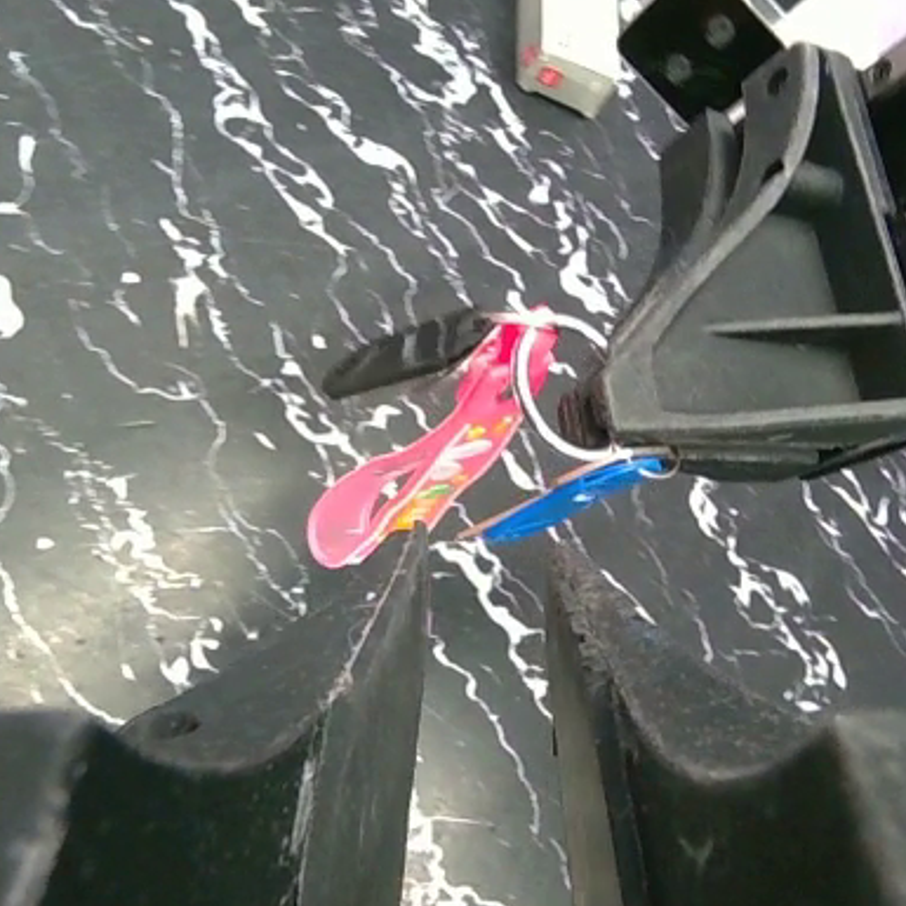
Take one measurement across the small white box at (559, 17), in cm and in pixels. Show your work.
True size ≈ 6.3 cm
Endpoints: (518, 17), (617, 17)
Apparent size = 617 − 518 = 99 px
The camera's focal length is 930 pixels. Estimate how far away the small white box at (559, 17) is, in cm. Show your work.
Depth = focal length × true size / apparent size = 930 × 6.3 / 99 = 59.2 cm
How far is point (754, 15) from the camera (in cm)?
26.3
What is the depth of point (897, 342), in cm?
20.7
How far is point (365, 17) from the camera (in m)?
0.533
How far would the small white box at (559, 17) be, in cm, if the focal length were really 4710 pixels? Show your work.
Depth = focal length × true size / apparent size = 4710 × 6.3 / 99 = 299.7 cm
